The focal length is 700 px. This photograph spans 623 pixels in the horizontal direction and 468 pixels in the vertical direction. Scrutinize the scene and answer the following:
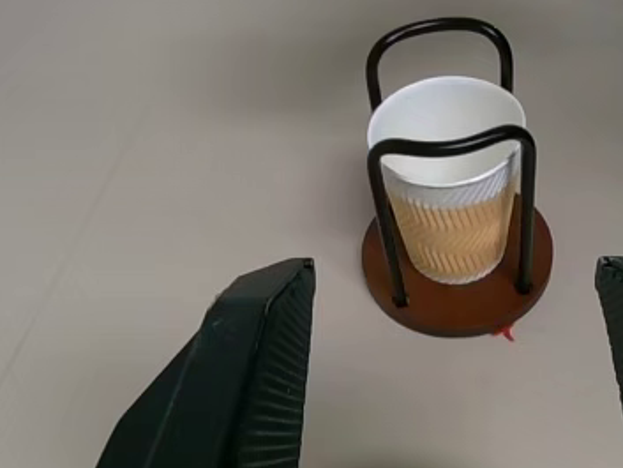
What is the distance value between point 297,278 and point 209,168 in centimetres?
37.0

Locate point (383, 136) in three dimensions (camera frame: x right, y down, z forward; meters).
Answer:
(0.034, -0.044, 0.318)

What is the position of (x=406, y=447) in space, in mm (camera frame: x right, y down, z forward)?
(43, 97, 313)

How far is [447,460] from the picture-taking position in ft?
1.005

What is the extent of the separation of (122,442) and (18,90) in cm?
54.1

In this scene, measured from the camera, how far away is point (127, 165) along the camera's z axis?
0.470 metres

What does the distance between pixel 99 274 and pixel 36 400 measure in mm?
79

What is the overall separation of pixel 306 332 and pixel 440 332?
10.15 inches

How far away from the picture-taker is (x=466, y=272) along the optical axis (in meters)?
0.344

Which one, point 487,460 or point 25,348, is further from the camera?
point 25,348

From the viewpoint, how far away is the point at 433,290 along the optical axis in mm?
354

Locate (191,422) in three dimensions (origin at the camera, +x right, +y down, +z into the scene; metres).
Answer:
(-0.011, 0.017, 0.065)

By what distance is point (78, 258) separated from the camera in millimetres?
425

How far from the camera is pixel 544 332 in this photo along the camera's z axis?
335 mm

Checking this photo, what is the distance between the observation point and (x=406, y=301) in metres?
0.350

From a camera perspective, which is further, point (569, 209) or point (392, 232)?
point (569, 209)

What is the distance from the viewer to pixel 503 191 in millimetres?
301

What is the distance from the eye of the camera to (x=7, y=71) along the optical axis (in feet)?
1.878

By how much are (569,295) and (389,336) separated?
9.4 centimetres

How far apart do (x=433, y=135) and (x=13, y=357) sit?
9.94 inches
